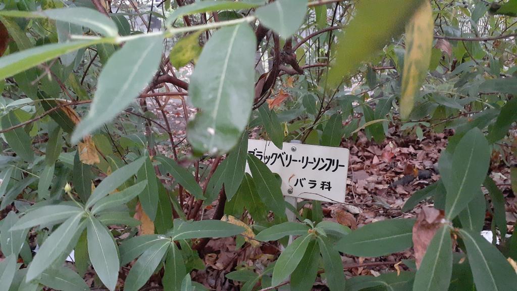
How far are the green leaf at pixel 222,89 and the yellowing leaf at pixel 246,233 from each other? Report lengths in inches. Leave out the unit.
21.9
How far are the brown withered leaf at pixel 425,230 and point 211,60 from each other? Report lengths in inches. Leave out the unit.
12.4
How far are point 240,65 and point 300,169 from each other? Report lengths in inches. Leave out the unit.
21.5
